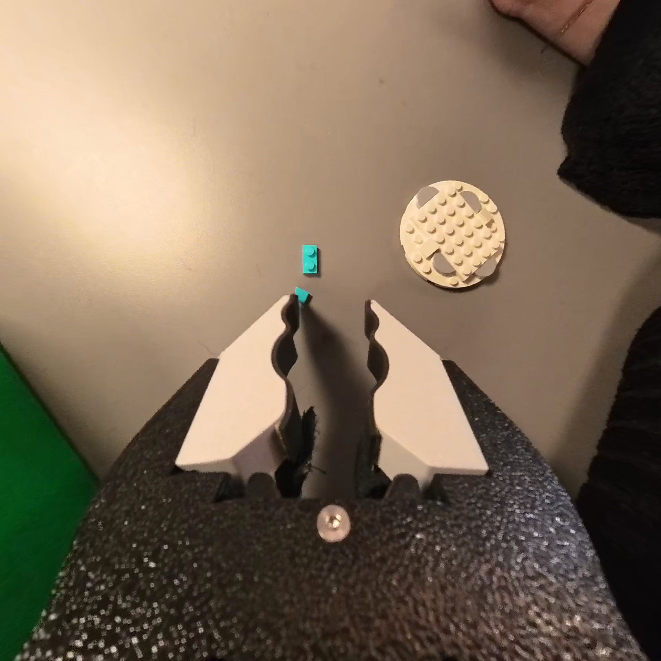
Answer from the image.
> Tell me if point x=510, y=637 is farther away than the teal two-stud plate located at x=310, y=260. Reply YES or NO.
NO.
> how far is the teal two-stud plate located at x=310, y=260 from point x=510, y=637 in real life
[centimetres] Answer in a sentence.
Between point x=510, y=637 and the teal two-stud plate located at x=310, y=260, the distance is 14.9 cm.
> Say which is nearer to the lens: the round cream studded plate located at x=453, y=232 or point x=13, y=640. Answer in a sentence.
Measured from the camera, the closer of the round cream studded plate located at x=453, y=232 and point x=13, y=640 is point x=13, y=640.
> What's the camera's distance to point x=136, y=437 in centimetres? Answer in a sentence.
In camera coordinates, point x=136, y=437 has a depth of 6.8 cm.
